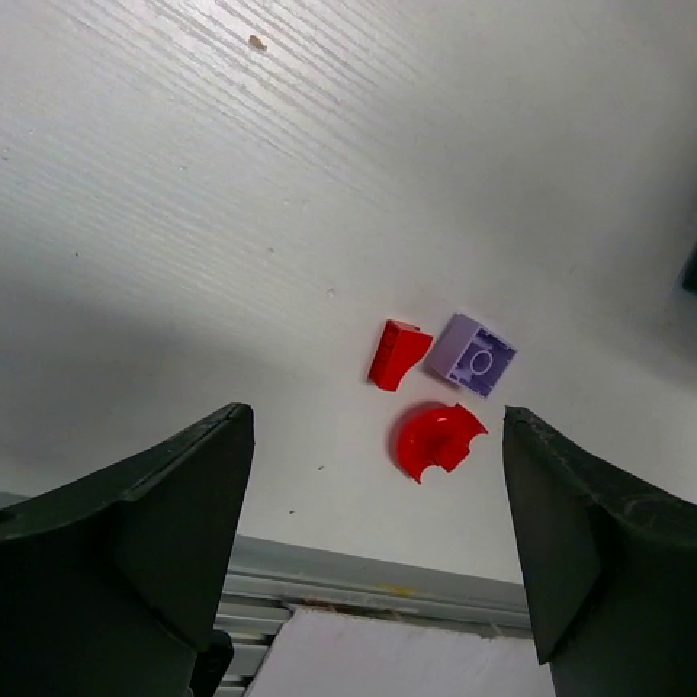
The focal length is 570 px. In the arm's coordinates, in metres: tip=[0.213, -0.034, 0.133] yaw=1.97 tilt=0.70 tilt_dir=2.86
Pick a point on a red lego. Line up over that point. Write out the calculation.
Red lego: at (404, 344)
Spot straight below the gripper: (254, 305)
Gap right in the image ≈ 0.067 m
Gap up in the image ≈ -0.025 m
Image right, in the arm's axes = (cos(yaw), sin(yaw)) = (cos(1.97), sin(1.97)) = (-0.389, 0.921)
Image up, in the arm's axes = (-sin(yaw), cos(yaw)) = (-0.921, -0.389)
Move = gap right × image right + gap up × image up = 0.067 × (-0.389, 0.921) + (-0.025) × (-0.921, -0.389) = (-0.003, 0.071) m
Goal = tip + move = (0.213, -0.034) + (-0.003, 0.071) = (0.210, 0.037) m
Distance to move = √((-0.003)² + 0.071²) = 0.071 m
Lined up to begin with (within 0.02 m)? 0.071 ≥ 0.02, so no
